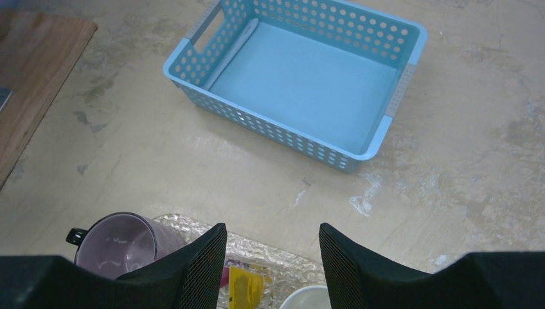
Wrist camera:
how far r the fingers from the blue basket located at column 305, row 80
=> roughly 337 millimeters
